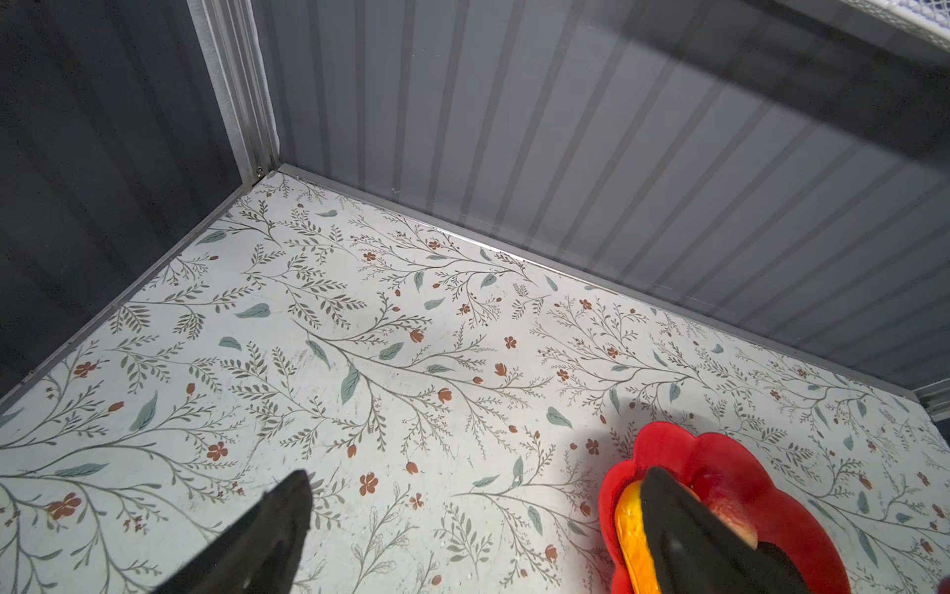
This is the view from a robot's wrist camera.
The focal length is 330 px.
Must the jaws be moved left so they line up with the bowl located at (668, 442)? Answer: nope
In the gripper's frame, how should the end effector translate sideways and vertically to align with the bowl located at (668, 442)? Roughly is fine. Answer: The gripper should go 20cm right and 20cm down.
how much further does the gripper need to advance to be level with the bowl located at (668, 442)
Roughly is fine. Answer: Something like 18cm.
